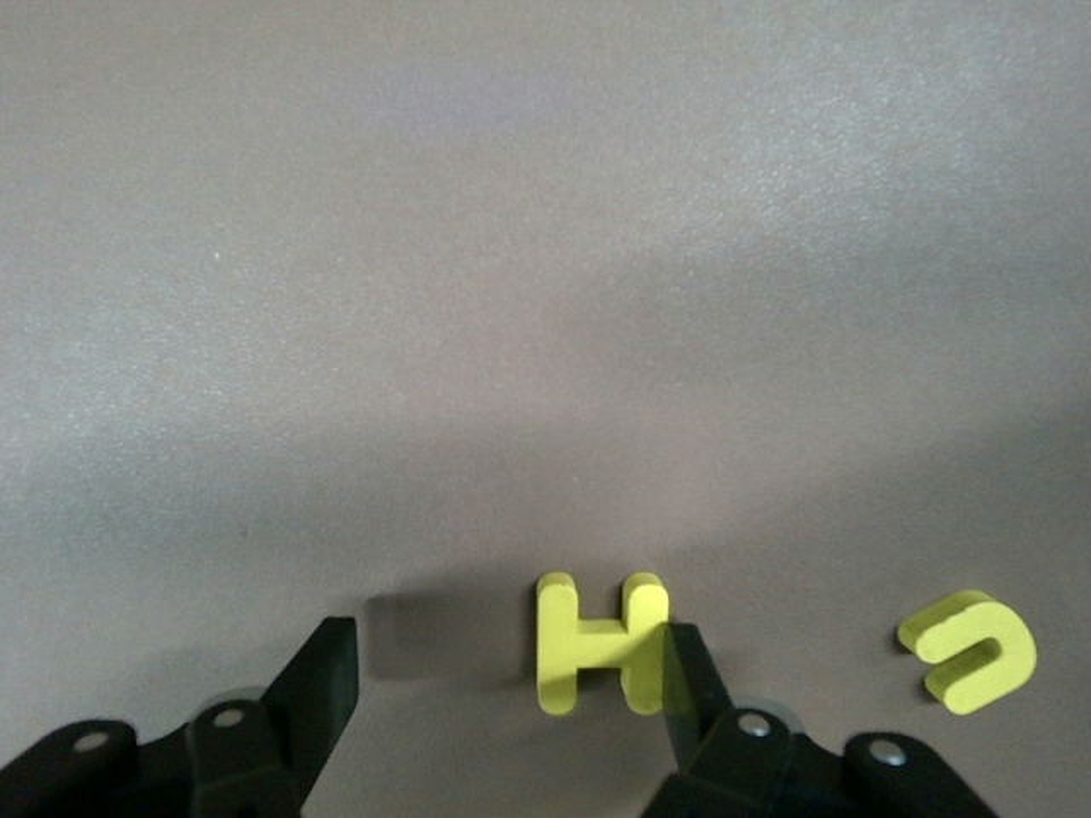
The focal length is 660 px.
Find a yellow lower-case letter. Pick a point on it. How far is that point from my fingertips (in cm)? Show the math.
Where the fingertips would meet: at (509, 666), depth ≈ 16.4 cm
Yellow lower-case letter: at (972, 645), depth ≈ 15.5 cm
Ahead = object depth − fingertip depth = 15.5 − 16.4 = -0.9 cm
Right of the fingertips ≈ 11.0 cm
Down from the fingertips ≈ -0.8 cm
Total distance = √(ahead² + right² + down²) = √((-0.9)² + 11.0² + (-0.8)²) = 11.1 cm
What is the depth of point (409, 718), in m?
0.160
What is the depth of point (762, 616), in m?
0.156
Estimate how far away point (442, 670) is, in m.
0.158
